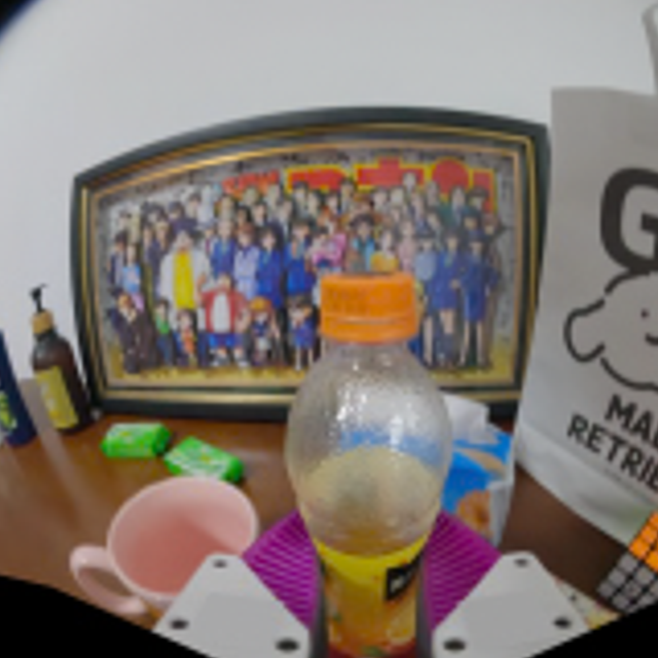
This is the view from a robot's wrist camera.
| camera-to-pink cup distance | 190 mm |
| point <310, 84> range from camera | 372 mm |
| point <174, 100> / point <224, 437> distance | 462 mm |
